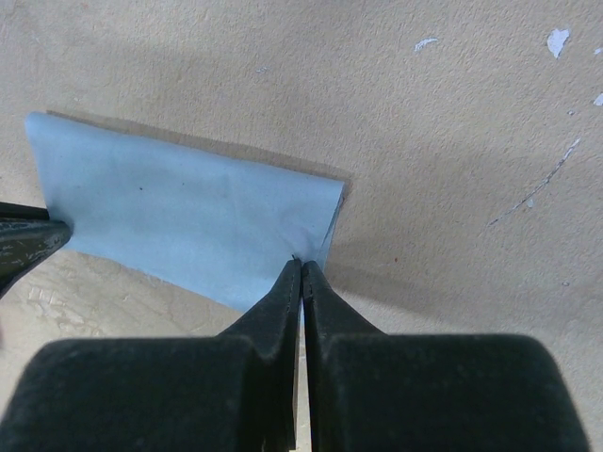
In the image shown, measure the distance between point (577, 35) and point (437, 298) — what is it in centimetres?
9.4

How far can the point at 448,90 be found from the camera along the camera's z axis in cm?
11.7

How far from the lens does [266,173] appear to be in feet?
0.463

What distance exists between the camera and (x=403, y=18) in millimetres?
114

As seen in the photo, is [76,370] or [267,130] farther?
[267,130]

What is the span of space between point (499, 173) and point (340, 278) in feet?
0.228

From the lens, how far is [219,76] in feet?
0.446

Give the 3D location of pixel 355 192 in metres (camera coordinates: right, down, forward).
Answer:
(0.018, -0.014, 0.137)

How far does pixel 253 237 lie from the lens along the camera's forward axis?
5.95 inches

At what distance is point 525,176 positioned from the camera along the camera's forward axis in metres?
0.119

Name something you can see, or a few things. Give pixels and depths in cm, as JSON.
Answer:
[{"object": "cloth", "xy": [180, 221], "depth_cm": 15.7}]

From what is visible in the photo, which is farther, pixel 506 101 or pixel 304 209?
pixel 304 209

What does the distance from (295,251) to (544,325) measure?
0.096m

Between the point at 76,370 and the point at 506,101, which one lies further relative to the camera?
the point at 506,101

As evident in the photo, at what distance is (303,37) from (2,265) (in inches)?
5.57

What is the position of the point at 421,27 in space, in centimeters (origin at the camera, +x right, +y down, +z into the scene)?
(3.5, -6.3, 11.3)

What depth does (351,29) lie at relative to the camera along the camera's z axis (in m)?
0.119

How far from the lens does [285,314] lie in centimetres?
9.7
